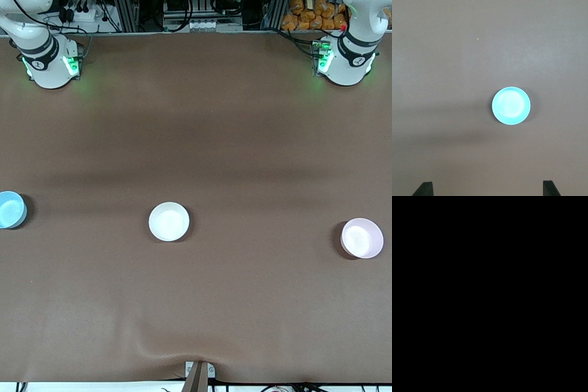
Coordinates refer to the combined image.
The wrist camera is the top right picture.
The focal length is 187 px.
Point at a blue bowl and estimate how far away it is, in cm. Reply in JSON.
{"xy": [511, 105], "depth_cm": 61.5}
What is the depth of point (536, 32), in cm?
57.8
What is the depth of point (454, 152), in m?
0.664
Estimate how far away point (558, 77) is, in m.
0.606
